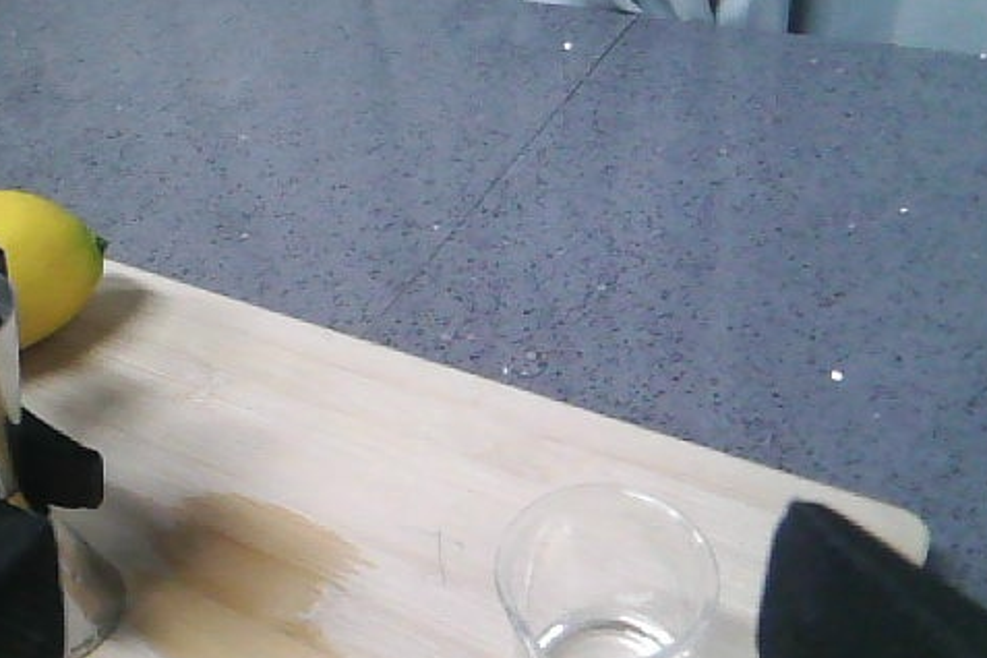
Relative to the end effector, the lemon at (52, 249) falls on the left.
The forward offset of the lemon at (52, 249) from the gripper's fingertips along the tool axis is 27.1 cm.
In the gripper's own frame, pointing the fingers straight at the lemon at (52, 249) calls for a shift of 13.8 cm to the left and 4.4 cm down.
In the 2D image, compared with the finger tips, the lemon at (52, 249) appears higher.
